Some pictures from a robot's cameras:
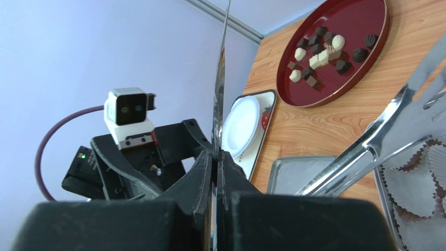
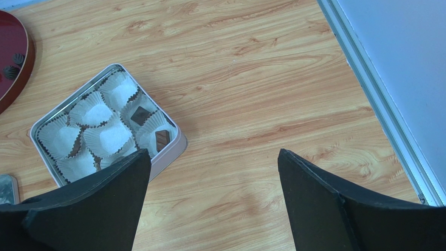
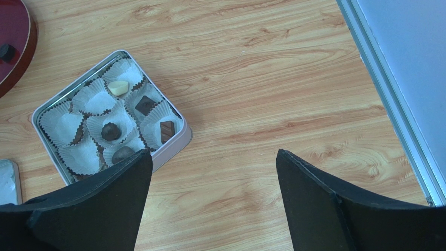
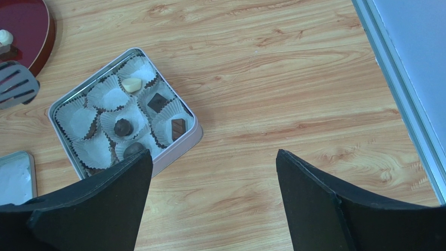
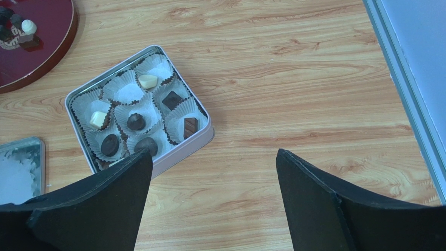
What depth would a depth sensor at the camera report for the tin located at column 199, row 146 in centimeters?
37.8

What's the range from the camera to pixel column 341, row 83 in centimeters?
41.4

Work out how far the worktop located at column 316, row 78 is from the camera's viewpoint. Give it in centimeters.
42.2

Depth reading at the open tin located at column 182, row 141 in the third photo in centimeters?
36.2

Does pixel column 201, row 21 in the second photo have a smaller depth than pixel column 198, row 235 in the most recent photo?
no

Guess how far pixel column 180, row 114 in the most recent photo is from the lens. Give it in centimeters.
39.6

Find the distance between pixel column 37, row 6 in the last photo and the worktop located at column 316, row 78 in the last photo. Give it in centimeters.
63.4

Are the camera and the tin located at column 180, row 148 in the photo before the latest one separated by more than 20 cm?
yes

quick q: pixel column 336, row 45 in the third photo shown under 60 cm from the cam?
yes

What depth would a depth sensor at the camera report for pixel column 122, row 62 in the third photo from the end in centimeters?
40.6

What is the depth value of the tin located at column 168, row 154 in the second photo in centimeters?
35.5

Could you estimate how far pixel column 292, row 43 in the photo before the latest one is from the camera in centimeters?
43.3

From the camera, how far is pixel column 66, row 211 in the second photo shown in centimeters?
6.5

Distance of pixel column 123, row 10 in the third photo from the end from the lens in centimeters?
48.7

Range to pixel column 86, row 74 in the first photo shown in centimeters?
75.0

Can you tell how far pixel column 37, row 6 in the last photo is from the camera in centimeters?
54.8

